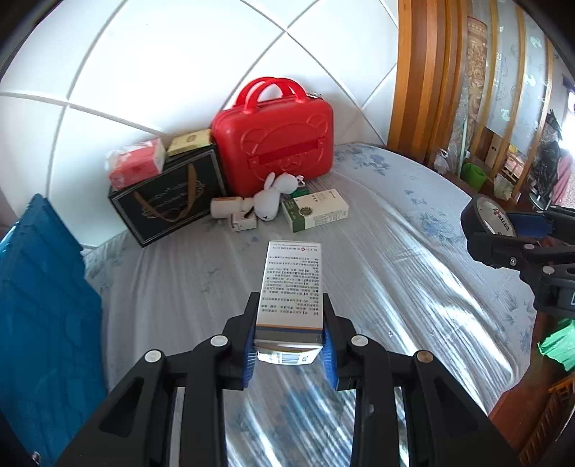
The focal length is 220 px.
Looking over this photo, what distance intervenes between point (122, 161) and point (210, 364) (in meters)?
0.46

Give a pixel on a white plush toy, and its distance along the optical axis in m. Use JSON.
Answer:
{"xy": [271, 195], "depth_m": 0.498}

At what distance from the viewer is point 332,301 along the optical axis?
14.94 inches

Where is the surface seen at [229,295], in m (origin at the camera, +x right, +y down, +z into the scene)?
(-0.109, 0.098, 0.401)

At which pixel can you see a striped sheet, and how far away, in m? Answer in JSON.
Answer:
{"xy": [395, 269], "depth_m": 0.408}

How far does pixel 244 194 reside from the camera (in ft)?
1.72

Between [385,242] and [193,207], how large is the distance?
0.46 meters

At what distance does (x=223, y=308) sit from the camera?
0.38m

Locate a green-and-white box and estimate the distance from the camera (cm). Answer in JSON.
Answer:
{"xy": [315, 209], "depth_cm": 48.6}

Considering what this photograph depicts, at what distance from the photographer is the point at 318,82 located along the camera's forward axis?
554 mm

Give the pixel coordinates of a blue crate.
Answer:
(39,287)

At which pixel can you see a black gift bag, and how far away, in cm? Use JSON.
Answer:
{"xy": [168, 198], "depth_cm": 44.8}

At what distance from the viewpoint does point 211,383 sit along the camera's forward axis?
57mm

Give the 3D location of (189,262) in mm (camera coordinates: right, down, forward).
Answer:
(-215, 42, 457)

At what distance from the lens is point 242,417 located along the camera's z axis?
0.844 ft

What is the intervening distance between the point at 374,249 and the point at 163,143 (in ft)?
1.91

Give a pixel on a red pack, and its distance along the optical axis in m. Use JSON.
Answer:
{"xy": [138, 163], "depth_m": 0.340}

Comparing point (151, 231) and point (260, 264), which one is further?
point (151, 231)

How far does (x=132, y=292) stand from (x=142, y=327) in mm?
100

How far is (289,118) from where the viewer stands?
0.44 meters

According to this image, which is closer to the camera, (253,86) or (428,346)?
(428,346)

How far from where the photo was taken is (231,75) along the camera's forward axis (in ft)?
1.44

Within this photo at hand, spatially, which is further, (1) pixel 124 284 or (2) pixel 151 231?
(2) pixel 151 231
